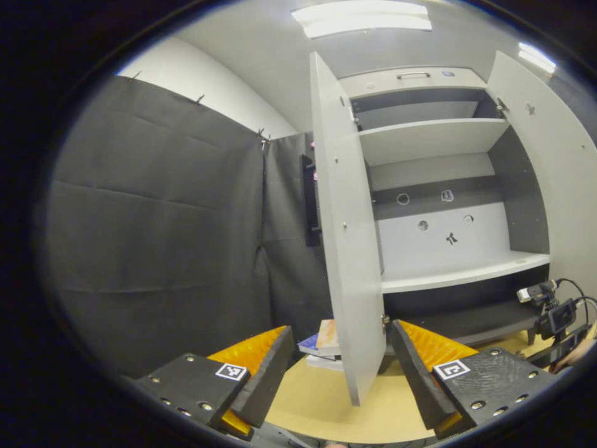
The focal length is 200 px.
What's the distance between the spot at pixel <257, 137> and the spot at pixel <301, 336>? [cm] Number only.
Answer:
162.1
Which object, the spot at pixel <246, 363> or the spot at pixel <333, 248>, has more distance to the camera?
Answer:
spot at pixel <333, 248>
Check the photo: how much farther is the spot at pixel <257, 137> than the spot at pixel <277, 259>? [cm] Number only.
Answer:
26.7
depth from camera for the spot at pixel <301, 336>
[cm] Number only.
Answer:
102.5
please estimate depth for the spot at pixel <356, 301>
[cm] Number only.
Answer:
22.7
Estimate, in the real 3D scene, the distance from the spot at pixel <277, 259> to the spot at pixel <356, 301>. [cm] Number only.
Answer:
96.1
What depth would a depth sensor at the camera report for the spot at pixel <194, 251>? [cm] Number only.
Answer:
84.5
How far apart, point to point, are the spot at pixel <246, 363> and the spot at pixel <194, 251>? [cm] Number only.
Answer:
88.6
